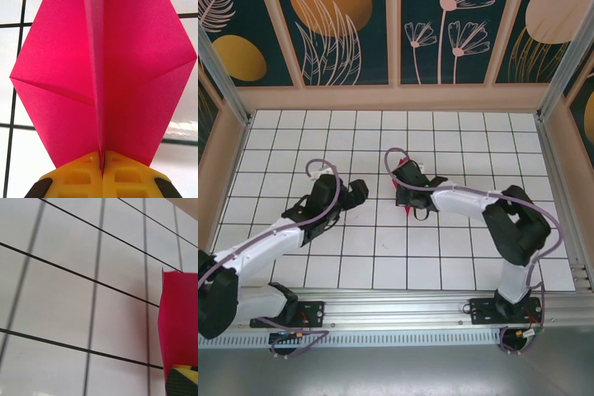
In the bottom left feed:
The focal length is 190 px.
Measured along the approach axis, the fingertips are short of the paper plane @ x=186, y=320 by 12 cm.
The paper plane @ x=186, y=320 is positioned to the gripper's right.
